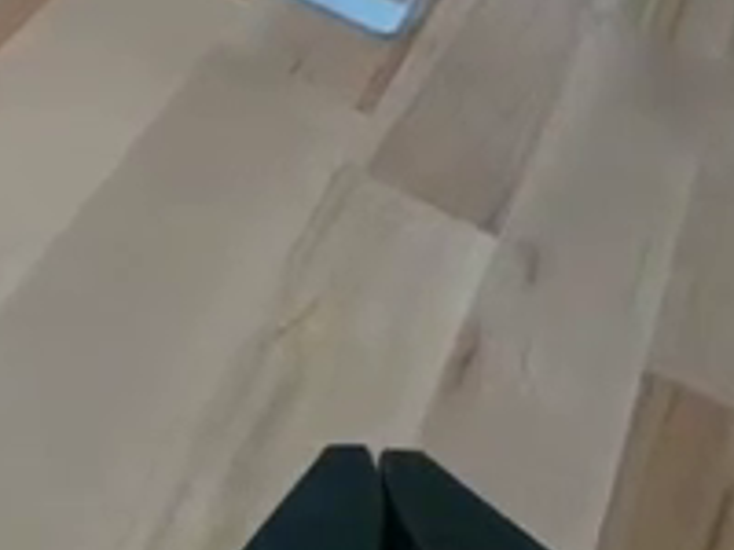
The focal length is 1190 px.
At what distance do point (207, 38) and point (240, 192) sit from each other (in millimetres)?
57

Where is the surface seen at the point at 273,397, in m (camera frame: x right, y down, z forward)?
(-0.020, 0.026, 0.252)

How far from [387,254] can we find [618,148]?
9.0 cm

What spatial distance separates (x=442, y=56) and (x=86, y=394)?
159mm

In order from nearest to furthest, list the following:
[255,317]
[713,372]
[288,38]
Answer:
[255,317] < [713,372] < [288,38]

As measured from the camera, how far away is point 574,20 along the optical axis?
37.9cm

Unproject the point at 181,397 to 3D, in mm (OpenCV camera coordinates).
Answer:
(-39, 26, 245)

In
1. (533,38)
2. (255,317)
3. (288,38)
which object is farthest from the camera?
(533,38)

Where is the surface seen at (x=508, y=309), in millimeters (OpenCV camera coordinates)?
(33, 8, 289)

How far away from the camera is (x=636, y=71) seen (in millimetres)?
370

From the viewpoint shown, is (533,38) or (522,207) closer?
(522,207)

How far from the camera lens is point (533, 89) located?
34.8cm

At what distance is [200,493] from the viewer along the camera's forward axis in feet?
0.763

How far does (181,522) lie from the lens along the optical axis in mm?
227

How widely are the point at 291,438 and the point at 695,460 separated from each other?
95mm

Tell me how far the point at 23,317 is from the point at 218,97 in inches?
3.51

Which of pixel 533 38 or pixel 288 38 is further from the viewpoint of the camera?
pixel 533 38

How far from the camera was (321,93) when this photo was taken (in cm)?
32.2

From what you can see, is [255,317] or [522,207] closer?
[255,317]

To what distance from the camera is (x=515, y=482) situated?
0.257 metres

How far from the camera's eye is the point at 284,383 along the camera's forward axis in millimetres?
256

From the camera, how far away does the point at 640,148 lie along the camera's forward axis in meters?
0.346

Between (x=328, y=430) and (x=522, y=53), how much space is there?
15.6 cm
